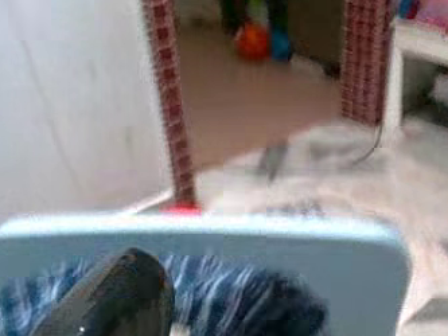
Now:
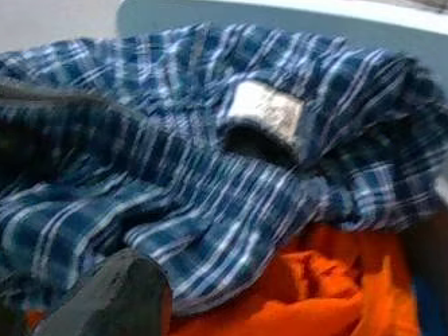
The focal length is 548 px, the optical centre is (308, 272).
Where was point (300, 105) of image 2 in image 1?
[186, 335]
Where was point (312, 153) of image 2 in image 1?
out of view
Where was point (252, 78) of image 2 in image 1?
hidden
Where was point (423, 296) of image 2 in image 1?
out of view
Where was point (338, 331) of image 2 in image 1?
out of view
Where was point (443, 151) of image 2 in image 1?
out of view
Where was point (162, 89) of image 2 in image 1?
out of view
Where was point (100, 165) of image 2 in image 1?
out of view
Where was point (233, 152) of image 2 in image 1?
out of view
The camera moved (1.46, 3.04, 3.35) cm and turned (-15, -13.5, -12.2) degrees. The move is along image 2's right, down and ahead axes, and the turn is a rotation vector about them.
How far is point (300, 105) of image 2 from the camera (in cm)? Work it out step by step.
Same point in image 1: (186, 335)
Lens distortion: small
Corrected for the turn = (186, 335) rotated by (15, 13.5, 12.2) degrees = (321, 178)
Shift in y = 178 - 105 = 73 px
Pixels from centre = 178 - 272 = -94 px
Depth = (focal length · move down - pixels from centre · move ahead) / shift = (548 · 3.04 - (-94) · 3.35) / 73 = (1665.92 - (-314.9)) / 73 = 1980.82 / 73 = 27.1 cm
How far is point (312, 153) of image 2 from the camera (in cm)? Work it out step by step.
Same point in image 1: out of view, so can't triangulate
Estimated depth ≈ 28.6 cm
